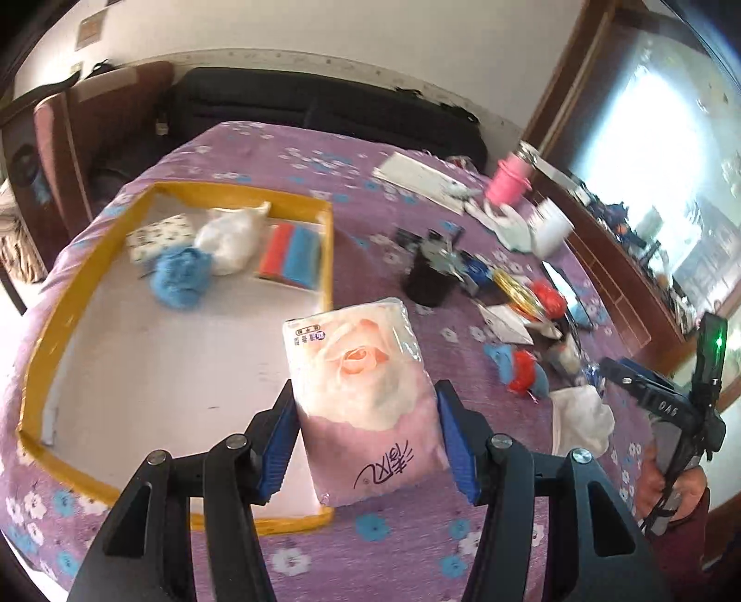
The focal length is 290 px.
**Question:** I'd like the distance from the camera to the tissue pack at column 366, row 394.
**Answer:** 10.4 centimetres

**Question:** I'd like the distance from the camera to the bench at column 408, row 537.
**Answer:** 15.1 centimetres

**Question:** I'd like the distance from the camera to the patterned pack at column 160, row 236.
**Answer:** 22.0 centimetres

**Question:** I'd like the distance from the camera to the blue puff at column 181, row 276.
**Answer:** 19.7 centimetres

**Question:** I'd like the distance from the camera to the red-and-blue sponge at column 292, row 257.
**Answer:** 26.8 centimetres

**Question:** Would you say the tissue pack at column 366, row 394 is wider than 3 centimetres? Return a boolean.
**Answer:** True

